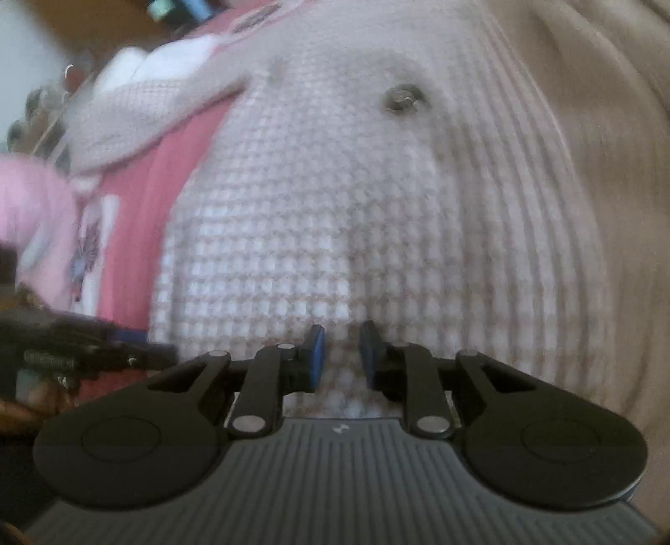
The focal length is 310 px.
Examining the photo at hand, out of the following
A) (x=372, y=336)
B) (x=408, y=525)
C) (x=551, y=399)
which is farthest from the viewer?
(x=372, y=336)

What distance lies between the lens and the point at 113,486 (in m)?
0.03

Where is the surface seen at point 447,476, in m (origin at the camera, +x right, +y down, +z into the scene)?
(0.018, 0.034, 0.042)

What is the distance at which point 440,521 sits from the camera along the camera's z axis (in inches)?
1.33

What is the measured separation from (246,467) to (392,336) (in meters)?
0.10

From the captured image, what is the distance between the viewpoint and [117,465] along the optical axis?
3.8cm

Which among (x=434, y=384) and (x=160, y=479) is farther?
(x=434, y=384)

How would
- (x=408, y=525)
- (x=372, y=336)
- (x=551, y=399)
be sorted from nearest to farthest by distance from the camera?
1. (x=408, y=525)
2. (x=551, y=399)
3. (x=372, y=336)

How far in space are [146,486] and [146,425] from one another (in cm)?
1.5

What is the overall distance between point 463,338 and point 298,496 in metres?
0.11

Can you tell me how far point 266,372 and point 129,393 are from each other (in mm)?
37

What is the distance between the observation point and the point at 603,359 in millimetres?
95

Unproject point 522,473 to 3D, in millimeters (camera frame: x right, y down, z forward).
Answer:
(31, 35, 39)

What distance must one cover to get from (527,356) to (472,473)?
89mm

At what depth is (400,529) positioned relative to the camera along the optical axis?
1.32 inches

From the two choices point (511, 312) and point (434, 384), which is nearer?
point (434, 384)

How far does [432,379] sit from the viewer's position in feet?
0.25

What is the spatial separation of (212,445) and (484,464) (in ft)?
0.16

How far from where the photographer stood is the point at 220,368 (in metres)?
0.08

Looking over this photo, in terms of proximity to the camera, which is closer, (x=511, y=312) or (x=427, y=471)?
(x=427, y=471)

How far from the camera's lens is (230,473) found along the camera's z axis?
43mm

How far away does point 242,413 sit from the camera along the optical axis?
0.06 metres

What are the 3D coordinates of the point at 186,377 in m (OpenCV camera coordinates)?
(-0.042, 0.028, 0.074)
